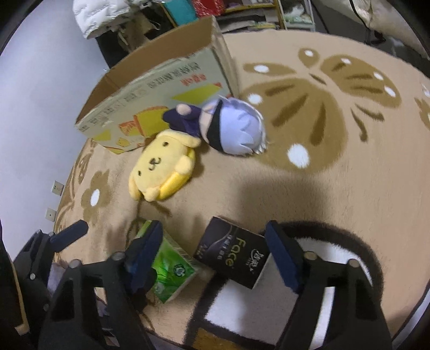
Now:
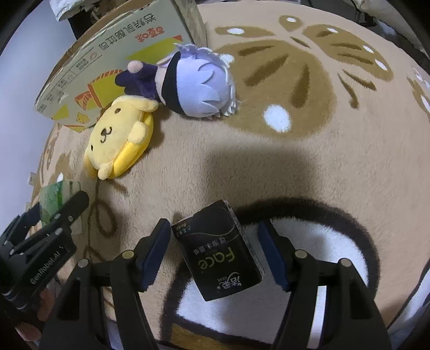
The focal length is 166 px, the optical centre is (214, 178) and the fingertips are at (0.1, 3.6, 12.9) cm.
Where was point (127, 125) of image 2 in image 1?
[174, 158]
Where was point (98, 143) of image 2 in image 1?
[147, 170]
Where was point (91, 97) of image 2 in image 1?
[135, 126]
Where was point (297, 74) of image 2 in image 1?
[315, 113]
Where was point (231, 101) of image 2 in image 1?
[262, 142]
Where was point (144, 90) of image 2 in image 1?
[189, 129]
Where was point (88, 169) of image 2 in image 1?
[133, 191]
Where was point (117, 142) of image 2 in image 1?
[165, 171]
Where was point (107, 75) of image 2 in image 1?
[153, 109]
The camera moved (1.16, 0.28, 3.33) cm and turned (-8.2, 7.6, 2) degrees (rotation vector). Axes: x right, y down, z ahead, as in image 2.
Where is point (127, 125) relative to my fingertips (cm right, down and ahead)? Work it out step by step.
In image 1: (174, 158)
Lens distortion: too large to triangulate
Depth by eye ≈ 12.6 cm
Right of the camera ≈ -7.6 cm
Down from the camera ≈ -4.7 cm
Offset = (right, down, depth) - fingertips = (-7.6, -4.7, 12.6) - (0.1, 3.6, 12.9) = (-7.7, -8.3, -0.3) cm
Between the fingers? no
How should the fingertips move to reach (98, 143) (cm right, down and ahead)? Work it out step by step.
In image 1: (147, 170)
Lens distortion: too large to triangulate
Depth by eye ≈ 12.7 cm
Right of the camera ≈ -11.0 cm
Down from the camera ≈ -3.4 cm
Offset = (right, down, depth) - fingertips = (-11.0, -3.4, 12.7) - (0.1, 3.6, 12.9) = (-11.1, -7.0, -0.2) cm
Between the fingers? no
